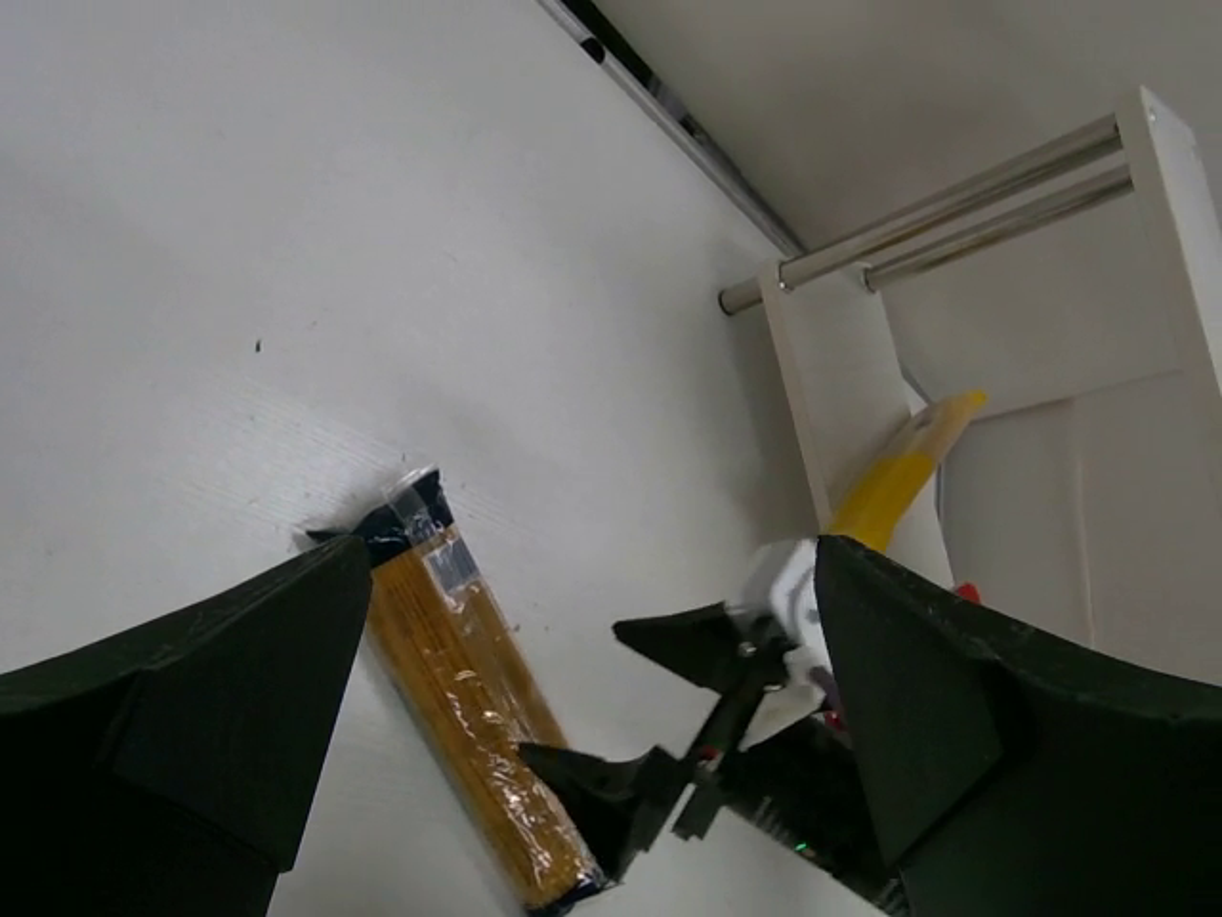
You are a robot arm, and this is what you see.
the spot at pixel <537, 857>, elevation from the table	2.7 centimeters.
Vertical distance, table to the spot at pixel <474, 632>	3.6 centimeters.
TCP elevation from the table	29.1 centimeters.
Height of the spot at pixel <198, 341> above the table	0.0 centimeters.
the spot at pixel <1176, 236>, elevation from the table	34.2 centimeters.
